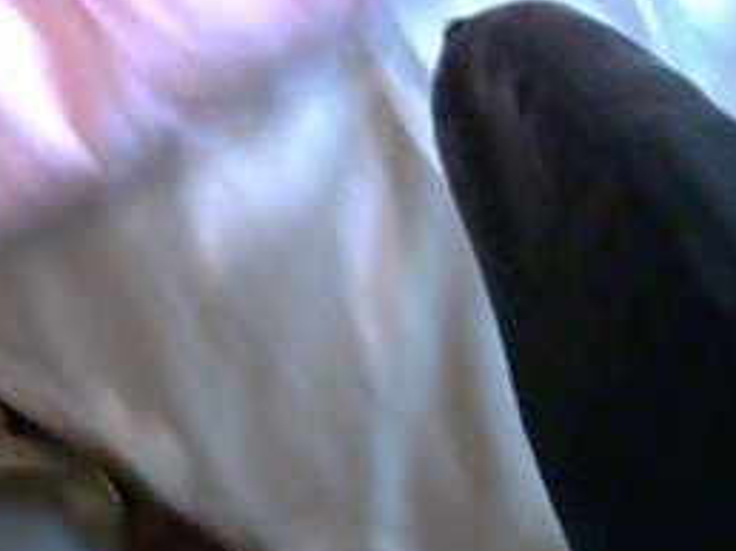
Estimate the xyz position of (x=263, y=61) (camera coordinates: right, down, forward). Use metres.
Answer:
(-0.021, -0.042, 0.223)

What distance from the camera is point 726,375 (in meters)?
0.068

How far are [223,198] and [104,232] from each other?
2.9 centimetres

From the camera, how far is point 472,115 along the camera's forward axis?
0.324ft

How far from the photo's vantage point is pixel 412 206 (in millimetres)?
238

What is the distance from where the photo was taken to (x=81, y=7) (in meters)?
0.200

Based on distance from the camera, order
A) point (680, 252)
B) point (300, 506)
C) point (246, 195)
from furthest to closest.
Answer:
1. point (300, 506)
2. point (246, 195)
3. point (680, 252)

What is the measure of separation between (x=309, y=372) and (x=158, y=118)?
6.8 cm

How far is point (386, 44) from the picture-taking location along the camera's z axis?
227 millimetres

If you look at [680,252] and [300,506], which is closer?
[680,252]

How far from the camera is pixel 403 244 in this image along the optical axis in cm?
24.1

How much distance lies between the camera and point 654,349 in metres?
0.073

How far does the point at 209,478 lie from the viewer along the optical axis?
0.922ft

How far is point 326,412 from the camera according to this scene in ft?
0.860

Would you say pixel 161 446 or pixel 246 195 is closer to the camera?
pixel 246 195

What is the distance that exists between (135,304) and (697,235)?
0.199 meters

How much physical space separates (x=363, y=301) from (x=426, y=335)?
0.049 ft

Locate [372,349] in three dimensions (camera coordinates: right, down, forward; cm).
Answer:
(0.0, 1.6, 25.2)

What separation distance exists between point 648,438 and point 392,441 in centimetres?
19.1

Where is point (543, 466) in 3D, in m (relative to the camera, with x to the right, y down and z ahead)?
(0.012, 0.014, 0.090)

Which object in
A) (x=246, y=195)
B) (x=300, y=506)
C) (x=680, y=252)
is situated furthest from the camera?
(x=300, y=506)

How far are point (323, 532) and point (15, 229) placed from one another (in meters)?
0.102
